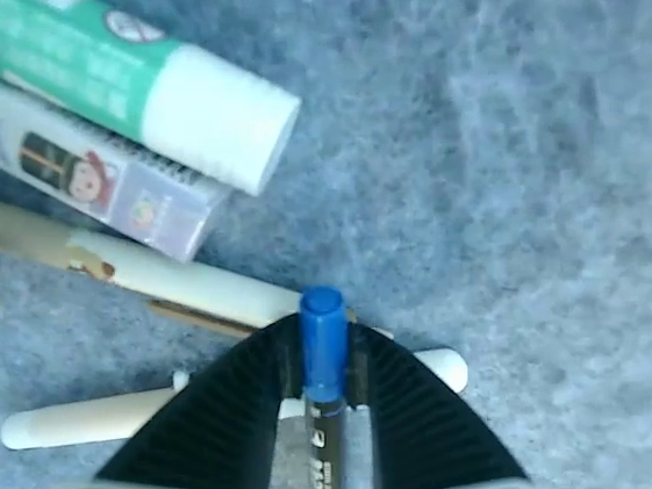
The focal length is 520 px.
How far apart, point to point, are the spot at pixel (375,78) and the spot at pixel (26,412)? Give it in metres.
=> I'd say 0.147 metres.
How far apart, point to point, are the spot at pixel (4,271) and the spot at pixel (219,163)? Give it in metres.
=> I'd say 0.085 metres.
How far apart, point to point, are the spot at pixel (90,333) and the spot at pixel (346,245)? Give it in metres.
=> I'd say 0.080 metres.
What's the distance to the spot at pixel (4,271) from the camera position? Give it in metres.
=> Depth: 0.143 metres.
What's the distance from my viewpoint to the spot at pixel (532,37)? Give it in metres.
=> I'd say 0.089 metres.
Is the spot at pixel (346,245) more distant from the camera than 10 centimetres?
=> yes
